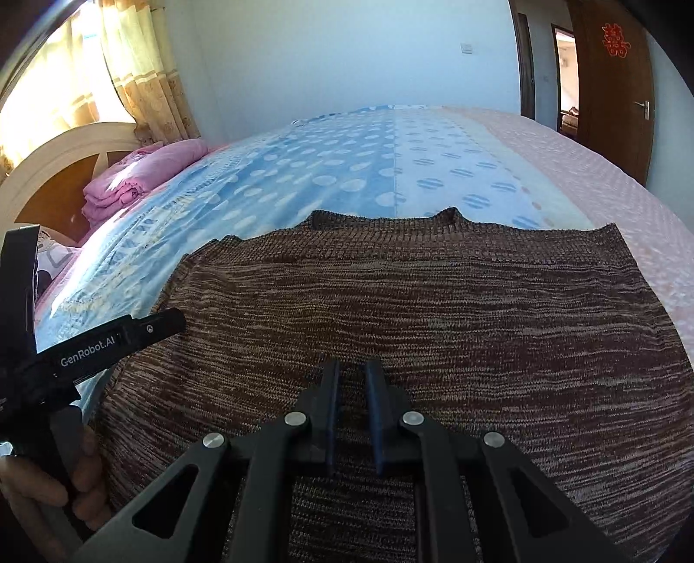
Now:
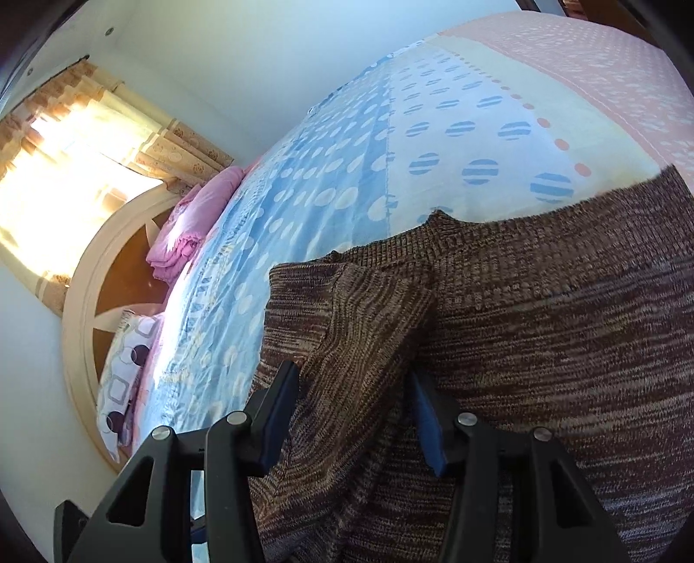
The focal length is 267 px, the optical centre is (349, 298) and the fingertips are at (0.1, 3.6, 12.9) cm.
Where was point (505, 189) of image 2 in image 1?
[494, 216]
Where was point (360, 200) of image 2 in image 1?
[366, 190]
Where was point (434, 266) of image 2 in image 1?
[452, 236]
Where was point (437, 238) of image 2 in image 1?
[453, 222]
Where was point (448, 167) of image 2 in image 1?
[451, 192]
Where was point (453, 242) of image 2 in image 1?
[466, 226]
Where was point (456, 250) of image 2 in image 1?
[469, 230]
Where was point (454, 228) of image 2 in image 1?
[465, 220]
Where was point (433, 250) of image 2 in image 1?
[448, 228]
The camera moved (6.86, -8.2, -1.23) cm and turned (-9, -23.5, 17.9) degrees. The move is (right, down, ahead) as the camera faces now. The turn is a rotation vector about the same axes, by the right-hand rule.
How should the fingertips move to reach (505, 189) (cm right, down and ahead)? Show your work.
In image 1: (494, 216)
Lens distortion: too large to triangulate
Depth ≈ 14.2 cm
Right of the camera ≈ 10.2 cm
Down from the camera ≈ -7.1 cm
Offset = (right, down, depth) − fingertips = (10.2, -7.1, 14.2) − (0.1, 3.6, 12.9) = (10.1, -10.7, 1.3) cm
Is that point where the fingertips would close? no
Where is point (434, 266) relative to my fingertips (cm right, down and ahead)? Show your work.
In image 1: (452, 236)
Lens distortion: small
With the camera's turn undone = (452, 236) rotated by (9, 23.5, -17.9) degrees = (579, 102)
Shift in y = 102 − 266 = -164 px
Pixels from centre = 102 − 298 = -196 px
Depth = (focal length × move down − pixels from centre × move ahead) / shift = (267 × (-8.2) − (-196) × (-1.23)) / (-164) = (-2189.4 − 241.08) / (-164) = -2430.48 / (-164) = 14.8 cm
Right of the camera ≈ 4.9 cm
Down from the camera ≈ -1.8 cm
Offset = (right, down, depth) − fingertips = (4.9, -1.8, 14.8) − (0.1, 3.6, 12.9) = (4.8, -5.4, 1.9) cm
Is that point where the fingertips would close? no
